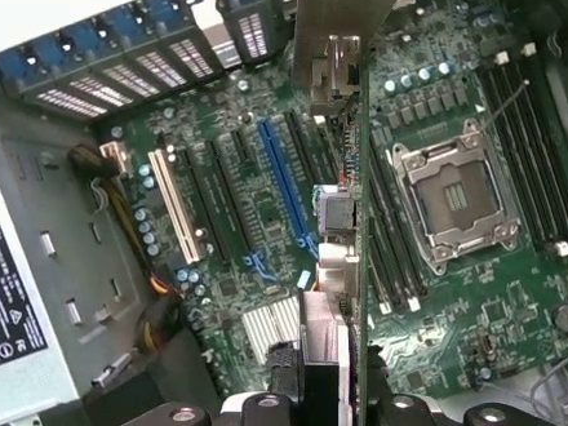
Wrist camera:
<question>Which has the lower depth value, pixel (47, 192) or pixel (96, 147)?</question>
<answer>pixel (47, 192)</answer>
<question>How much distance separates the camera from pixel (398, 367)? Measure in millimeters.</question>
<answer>381 mm</answer>
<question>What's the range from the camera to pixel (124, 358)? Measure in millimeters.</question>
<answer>299 mm</answer>
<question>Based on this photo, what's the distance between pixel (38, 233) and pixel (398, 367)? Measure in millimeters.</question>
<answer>266 mm</answer>
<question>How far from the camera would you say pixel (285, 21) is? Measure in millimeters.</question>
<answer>351 mm</answer>
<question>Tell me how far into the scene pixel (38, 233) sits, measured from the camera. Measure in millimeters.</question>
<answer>260 mm</answer>
